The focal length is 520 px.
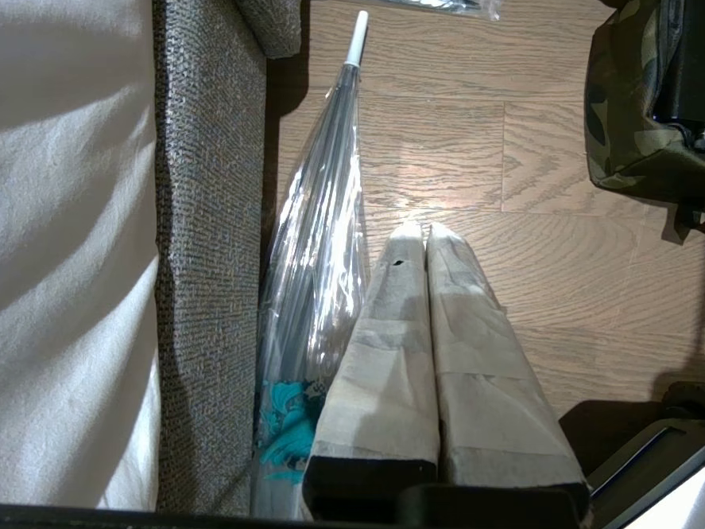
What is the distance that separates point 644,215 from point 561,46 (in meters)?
0.223

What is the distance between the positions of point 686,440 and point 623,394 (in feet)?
0.788

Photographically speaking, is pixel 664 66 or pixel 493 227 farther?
pixel 493 227

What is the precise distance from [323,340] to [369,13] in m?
0.390

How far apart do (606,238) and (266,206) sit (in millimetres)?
399

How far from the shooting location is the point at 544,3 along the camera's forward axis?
0.601m

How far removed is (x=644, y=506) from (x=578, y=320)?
275 mm

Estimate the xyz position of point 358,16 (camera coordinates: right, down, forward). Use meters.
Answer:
(0.008, -0.289, 0.600)

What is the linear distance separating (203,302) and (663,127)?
1.377 feet

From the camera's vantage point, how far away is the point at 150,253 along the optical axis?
0.276 m

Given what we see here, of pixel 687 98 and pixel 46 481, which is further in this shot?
pixel 687 98

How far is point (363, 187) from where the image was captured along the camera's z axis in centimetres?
61.0

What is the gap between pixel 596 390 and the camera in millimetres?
582

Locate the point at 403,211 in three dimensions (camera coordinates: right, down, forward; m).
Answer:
(0.060, -0.062, 0.608)

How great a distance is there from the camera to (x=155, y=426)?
0.867 feet

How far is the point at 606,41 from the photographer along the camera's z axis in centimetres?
53.2

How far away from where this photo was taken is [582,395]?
58.3 centimetres

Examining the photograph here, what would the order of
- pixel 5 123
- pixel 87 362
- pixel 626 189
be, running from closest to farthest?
pixel 5 123
pixel 87 362
pixel 626 189

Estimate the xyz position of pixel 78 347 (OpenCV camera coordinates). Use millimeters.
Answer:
(-111, 34, 212)

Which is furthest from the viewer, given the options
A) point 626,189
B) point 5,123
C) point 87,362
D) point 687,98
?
point 626,189

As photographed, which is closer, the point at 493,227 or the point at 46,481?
the point at 46,481

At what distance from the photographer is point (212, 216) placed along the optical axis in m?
0.349

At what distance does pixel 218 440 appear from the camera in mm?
372
